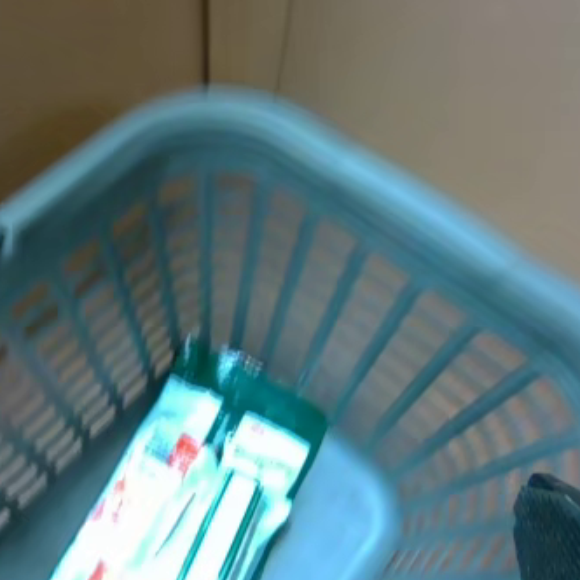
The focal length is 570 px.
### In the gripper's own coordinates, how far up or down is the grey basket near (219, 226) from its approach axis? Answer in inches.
1.7in down.

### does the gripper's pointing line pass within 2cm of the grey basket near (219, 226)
No.

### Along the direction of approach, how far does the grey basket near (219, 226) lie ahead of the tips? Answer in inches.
~11.2in.

